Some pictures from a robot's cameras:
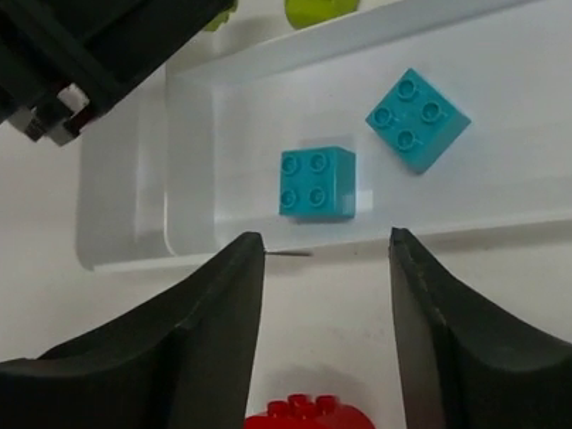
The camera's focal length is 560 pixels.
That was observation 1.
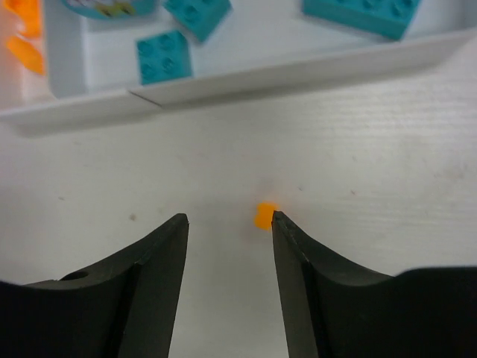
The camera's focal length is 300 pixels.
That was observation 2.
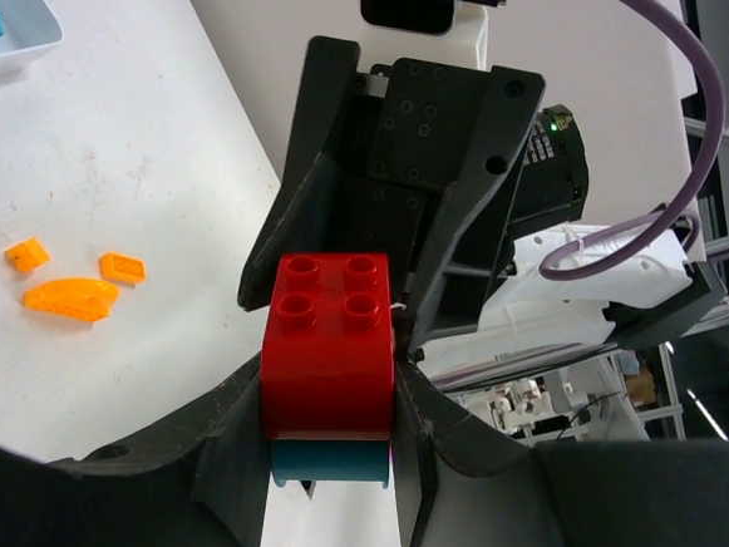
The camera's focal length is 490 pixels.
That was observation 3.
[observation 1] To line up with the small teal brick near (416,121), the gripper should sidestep right.
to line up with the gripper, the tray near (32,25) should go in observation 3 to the right.
